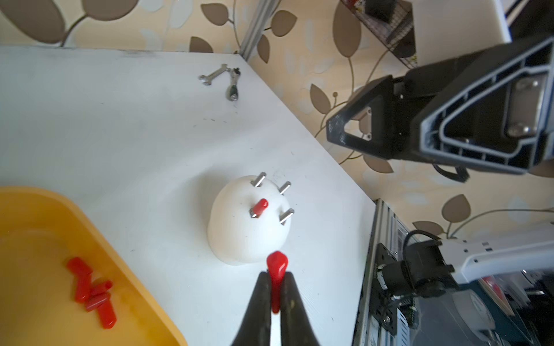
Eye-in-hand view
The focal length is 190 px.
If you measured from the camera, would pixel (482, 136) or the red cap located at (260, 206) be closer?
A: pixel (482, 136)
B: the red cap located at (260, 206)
A
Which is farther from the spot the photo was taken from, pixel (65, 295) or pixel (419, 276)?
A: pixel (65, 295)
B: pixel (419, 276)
B
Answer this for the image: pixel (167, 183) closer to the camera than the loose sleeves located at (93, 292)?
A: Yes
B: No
B
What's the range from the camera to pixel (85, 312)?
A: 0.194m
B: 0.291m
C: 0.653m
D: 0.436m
A
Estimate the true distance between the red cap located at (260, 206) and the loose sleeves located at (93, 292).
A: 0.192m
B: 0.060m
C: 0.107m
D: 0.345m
A
